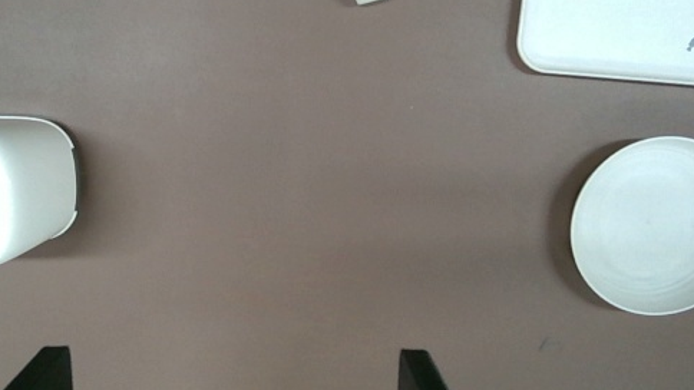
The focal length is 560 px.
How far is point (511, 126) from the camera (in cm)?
61.5
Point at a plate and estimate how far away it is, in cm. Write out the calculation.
Position in the image: (648, 210)
Opposite edges: (647, 139), (647, 314)
Apparent span = 314 - 139 = 175 px
Actual span: about 19.6 cm
Distance from the camera = focal length * actual span / apparent span = 560 * 19.6 / 175 = 62.7 cm
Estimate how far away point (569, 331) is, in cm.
64.3
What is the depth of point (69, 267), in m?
0.641
